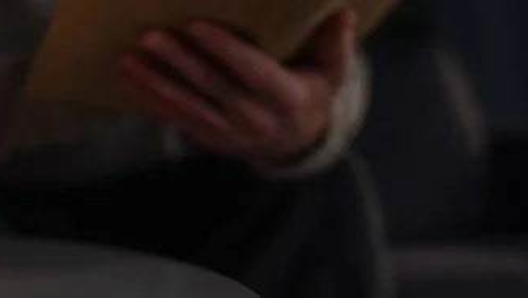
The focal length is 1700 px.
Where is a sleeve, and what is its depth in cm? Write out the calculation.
Position in the image: (336, 130)
Opposite edges: (295, 178), (368, 74)
Size in pixels = √((368 − 295)² + (178 − 74)²) = 127 px
Actual size ≈ 10.2 cm
Depth = focal length × actual size ÷ size in pixels = 1700 × 10.2 ÷ 127 = 136.5 cm
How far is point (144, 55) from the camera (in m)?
1.253
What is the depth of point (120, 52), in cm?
126.0
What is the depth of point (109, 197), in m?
1.490
